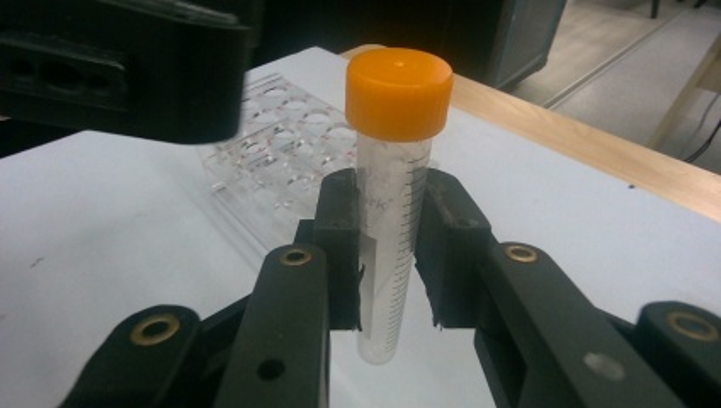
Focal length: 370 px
Query: How far do you reckon the point at [516, 296] is from the orange cap at [398, 97] (centimetres)?
Result: 3.8 centimetres.
Query: How far do you reckon the point at [126, 293] is from the point at [67, 192] (centimetres)?
Result: 12.9 centimetres.
Query: How far do you reckon the point at [145, 347] is from the point at [199, 271] (centimetres)?
Result: 20.4 centimetres.
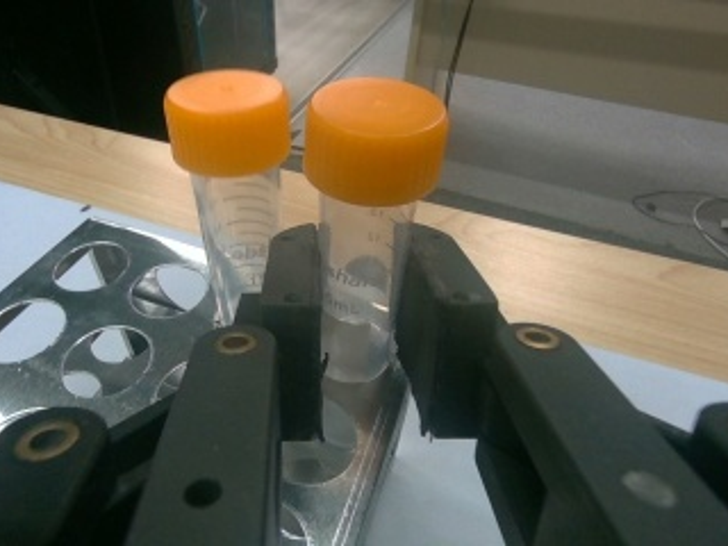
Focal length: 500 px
Query: How far do you reckon the rack at [12, 342] is from the point at [283, 46] (centimetres)?
Result: 238.4 centimetres.
Query: How far do you reckon the point at [701, 30] is from the point at [462, 492] (centimetres)?
Result: 126.6 centimetres.
Query: How far do you reckon the point at [517, 406] is from the point at [406, 212] (centimetres)?
Result: 3.0 centimetres.
